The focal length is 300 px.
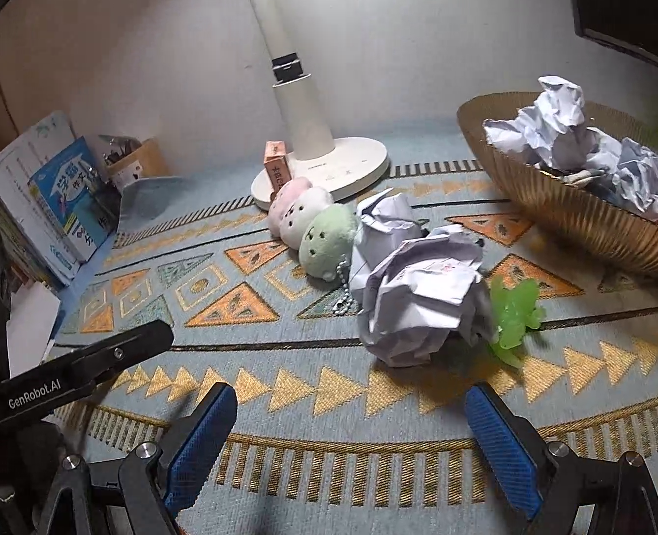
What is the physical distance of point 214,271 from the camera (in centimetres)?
26.0

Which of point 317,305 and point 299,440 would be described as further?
point 317,305

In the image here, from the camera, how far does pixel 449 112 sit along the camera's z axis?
34.5 cm

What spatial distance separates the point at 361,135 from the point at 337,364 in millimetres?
333

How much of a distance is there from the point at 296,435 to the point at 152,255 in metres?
0.306

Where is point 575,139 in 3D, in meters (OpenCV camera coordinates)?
(0.146, -0.084, 0.127)

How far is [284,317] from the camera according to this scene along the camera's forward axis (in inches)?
7.65

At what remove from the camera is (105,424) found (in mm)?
166

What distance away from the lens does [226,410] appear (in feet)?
0.329

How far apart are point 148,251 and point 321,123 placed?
26.9 cm

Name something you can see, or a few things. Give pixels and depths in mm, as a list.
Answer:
- crumpled paper ball (420, 297): 109 mm
- gold bowl (567, 218): 121 mm

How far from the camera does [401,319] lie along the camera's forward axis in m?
0.118

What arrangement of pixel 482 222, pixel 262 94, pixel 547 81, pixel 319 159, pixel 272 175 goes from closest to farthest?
pixel 547 81 → pixel 482 222 → pixel 272 175 → pixel 319 159 → pixel 262 94

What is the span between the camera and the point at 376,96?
350 millimetres

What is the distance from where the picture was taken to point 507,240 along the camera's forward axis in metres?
0.189

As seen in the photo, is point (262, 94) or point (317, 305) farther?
point (262, 94)

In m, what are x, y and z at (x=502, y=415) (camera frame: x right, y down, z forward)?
(0.056, 0.047, 0.078)

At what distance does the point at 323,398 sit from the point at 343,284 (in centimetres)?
8.1
